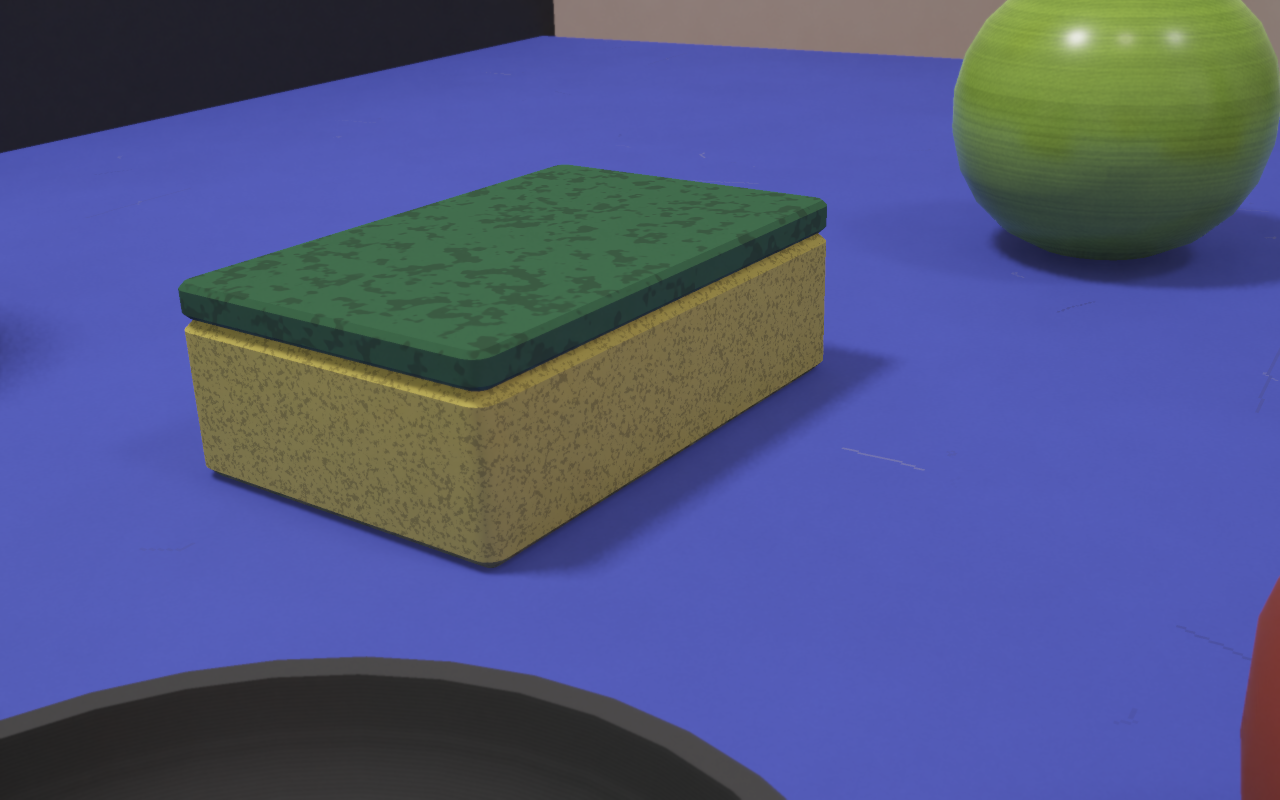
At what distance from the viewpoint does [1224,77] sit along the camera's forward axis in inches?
11.65

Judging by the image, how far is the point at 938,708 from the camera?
165 millimetres

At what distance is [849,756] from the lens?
157 mm

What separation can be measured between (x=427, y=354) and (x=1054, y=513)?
9.8 centimetres

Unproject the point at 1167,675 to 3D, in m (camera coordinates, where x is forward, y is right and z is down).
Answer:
(0.171, 0.065, 0.034)

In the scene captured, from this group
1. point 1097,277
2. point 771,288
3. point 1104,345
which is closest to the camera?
point 771,288

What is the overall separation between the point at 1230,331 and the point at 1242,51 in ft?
0.21

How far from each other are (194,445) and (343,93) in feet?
1.25

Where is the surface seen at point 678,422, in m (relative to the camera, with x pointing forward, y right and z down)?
(0.230, 0.006, 0.004)

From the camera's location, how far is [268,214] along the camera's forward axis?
15.76 inches

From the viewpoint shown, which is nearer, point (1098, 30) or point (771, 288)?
point (771, 288)

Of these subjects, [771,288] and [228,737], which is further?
[771,288]

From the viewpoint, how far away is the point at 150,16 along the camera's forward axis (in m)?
0.54

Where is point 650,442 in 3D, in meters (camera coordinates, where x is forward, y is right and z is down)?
(0.224, 0.002, 0.007)

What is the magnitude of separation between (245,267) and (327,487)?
41mm

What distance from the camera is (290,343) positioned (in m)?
0.21

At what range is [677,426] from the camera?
0.23 metres

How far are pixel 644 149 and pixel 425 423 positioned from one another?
0.29 m

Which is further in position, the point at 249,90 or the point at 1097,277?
the point at 249,90

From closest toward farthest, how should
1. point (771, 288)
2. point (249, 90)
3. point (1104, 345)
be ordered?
point (771, 288) → point (1104, 345) → point (249, 90)

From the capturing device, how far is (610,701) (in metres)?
0.12

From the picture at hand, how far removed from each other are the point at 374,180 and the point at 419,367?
26.0cm

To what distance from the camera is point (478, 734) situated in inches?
4.91
